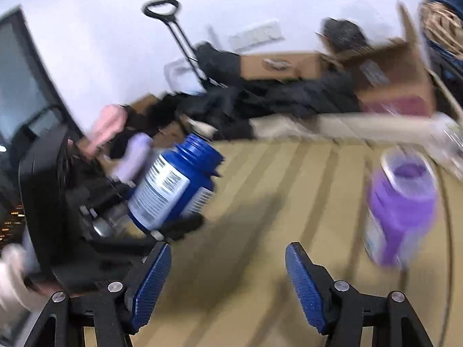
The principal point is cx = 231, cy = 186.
Output the position of the blue bottle relative to the camera: x, y, z in cm, axes x right, y down, z forward.
=> (-4.2, -0.2, 17.1)
Could you estimate the x, y, z coordinates of the purple jar relative to the camera? I'd like them in cm, and the axes are x right, y down, z forward.
=> (12.1, 0.1, 10.8)
